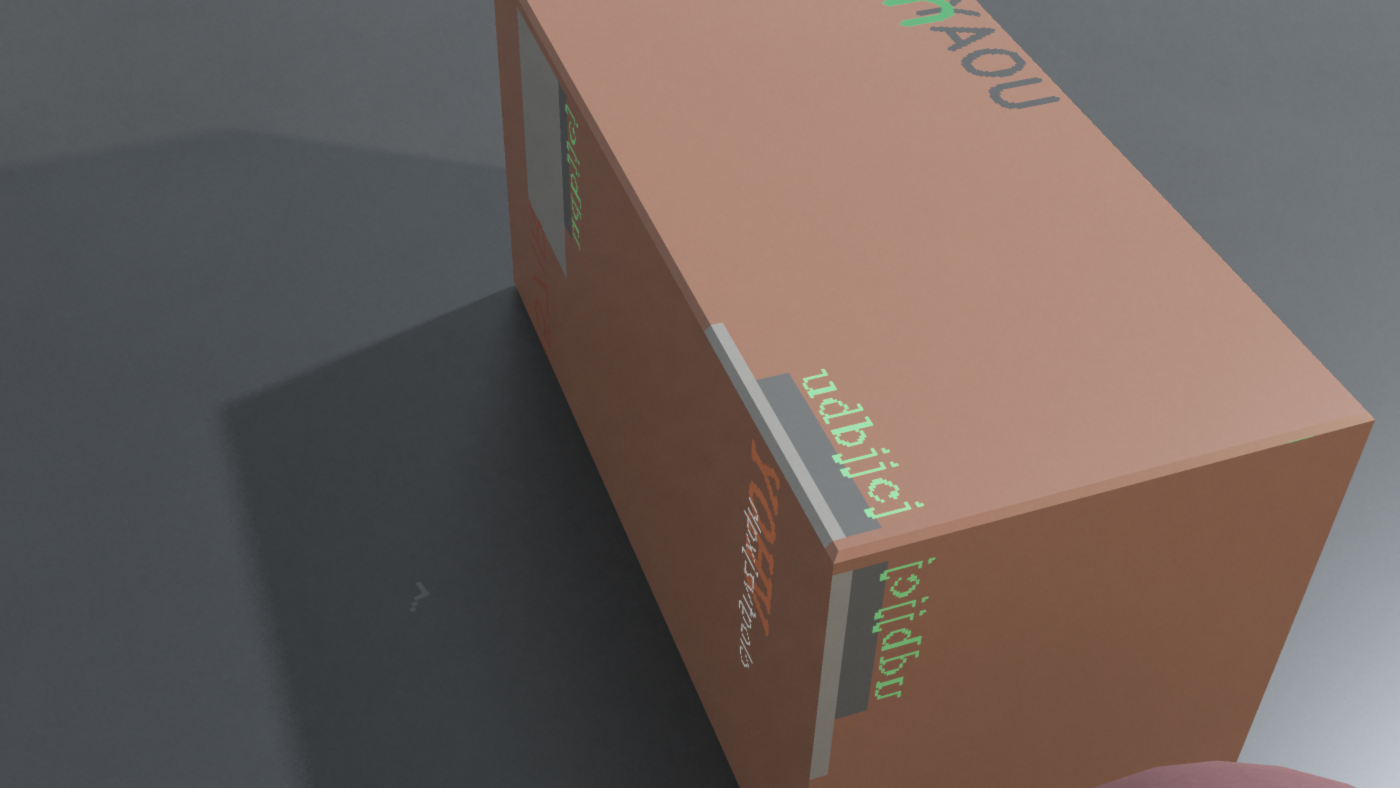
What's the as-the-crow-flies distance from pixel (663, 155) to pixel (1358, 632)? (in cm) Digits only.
12.3
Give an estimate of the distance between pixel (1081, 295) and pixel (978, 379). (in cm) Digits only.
2.0
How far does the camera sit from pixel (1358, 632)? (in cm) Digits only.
24.2
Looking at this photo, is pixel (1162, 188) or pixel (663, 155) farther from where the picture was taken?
pixel (1162, 188)
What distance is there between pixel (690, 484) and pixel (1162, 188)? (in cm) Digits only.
15.4
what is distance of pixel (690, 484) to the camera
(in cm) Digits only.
20.9
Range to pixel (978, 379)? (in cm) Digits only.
18.2
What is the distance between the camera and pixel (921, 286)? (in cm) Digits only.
19.4
